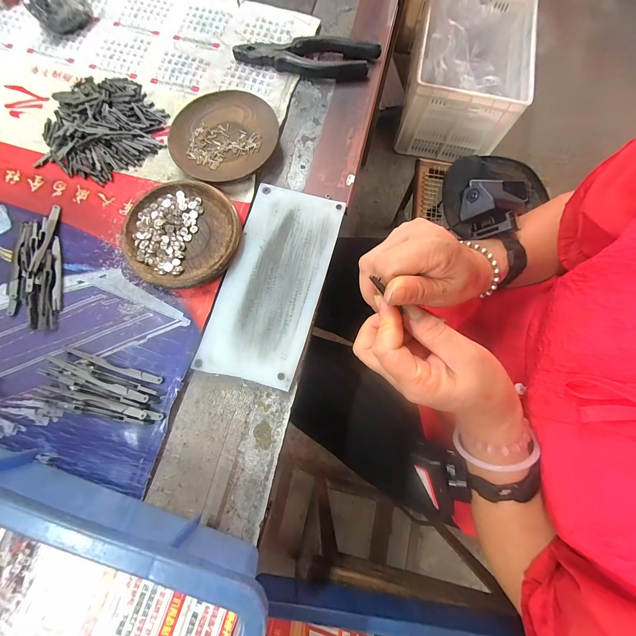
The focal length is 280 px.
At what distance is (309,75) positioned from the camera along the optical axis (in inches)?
13.32

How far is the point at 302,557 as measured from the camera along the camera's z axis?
2.442ft

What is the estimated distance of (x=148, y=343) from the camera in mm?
270

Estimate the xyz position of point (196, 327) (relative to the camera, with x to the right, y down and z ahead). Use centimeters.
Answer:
(-11.5, 0.9, 26.9)

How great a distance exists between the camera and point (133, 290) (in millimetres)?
282

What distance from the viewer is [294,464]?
33.02 inches

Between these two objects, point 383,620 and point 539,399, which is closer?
point 539,399

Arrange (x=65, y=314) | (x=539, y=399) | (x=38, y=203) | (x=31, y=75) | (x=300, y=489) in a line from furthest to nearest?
1. (x=300, y=489)
2. (x=31, y=75)
3. (x=38, y=203)
4. (x=65, y=314)
5. (x=539, y=399)

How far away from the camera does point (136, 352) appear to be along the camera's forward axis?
268 millimetres

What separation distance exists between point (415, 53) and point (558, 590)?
1.469 metres

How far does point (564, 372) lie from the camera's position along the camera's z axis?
0.729 feet

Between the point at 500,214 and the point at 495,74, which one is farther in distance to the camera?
the point at 495,74

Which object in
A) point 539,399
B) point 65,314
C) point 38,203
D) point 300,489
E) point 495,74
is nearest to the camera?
point 539,399

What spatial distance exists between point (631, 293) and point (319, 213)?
0.250 metres

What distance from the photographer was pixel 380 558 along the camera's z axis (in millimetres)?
757

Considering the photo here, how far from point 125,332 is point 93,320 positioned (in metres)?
0.036

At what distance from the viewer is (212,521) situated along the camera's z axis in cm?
23.6

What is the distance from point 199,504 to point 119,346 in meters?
0.160

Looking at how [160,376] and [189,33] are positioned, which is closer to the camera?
[160,376]

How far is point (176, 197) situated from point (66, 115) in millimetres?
184

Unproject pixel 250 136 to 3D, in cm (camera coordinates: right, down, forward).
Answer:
(-7.4, -20.1, 31.4)

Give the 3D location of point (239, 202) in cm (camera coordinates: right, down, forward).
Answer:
(-8.3, -12.2, 30.1)

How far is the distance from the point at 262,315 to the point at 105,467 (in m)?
0.186
